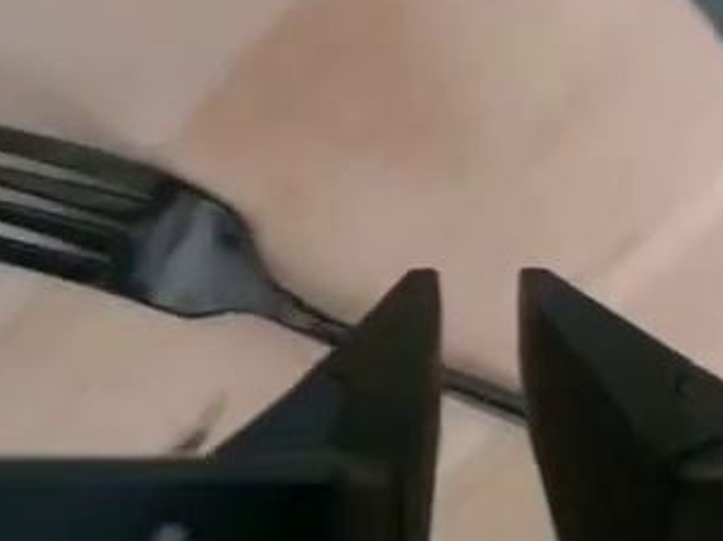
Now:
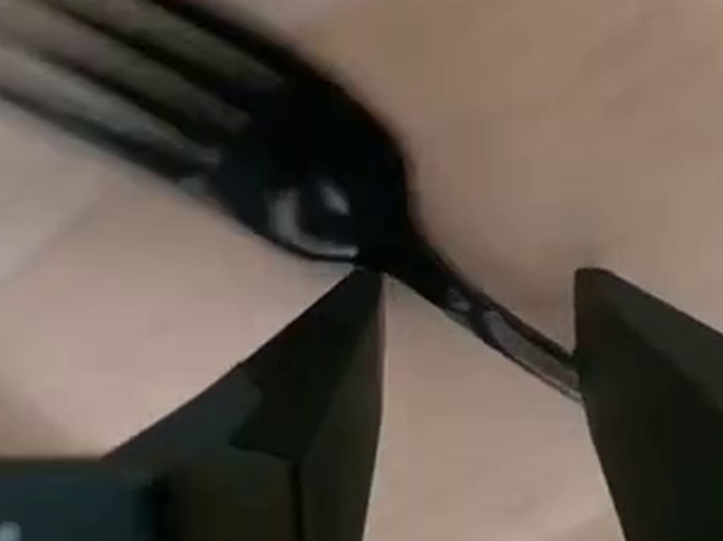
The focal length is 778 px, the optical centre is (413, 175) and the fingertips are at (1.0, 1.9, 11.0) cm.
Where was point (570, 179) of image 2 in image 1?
[371, 215]
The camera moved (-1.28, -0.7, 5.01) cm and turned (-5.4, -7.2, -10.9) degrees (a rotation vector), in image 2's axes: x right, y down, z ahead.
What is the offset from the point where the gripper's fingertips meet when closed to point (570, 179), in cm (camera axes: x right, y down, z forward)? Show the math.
In image 1: (371, 215)
Lens distortion: small
Without the rotation = (371, 215) rotated by (5.4, 7.2, 10.9) degrees = (469, 143)
Parallax in x = 469 - 570 = -101 px
Pixels from centre = 469 - 413 = 56 px
Depth = (focal length × move right - pixels from centre × move ahead) / parallax = (778 × (-1.28) - 56 × 5.01) / (-101) = (-995.84 - 280.56) / (-101) = -1276.4 / (-101) = 12.6 cm
Right of the camera = (x - centre x) × depth / focal length = (570 - 413) × 12.6 / 778 = 2.5 cm
Down from the camera = (y - centre y) × depth / focal length = (179 - 175) × 12.6 / 778 = 0.1 cm
From the fingertips = (right, down, depth) - fingertips = (2.5, 0.1, 12.6) - (1.0, 1.9, 11.0) = (1.5, -1.8, 1.6) cm
Between the fingers? no
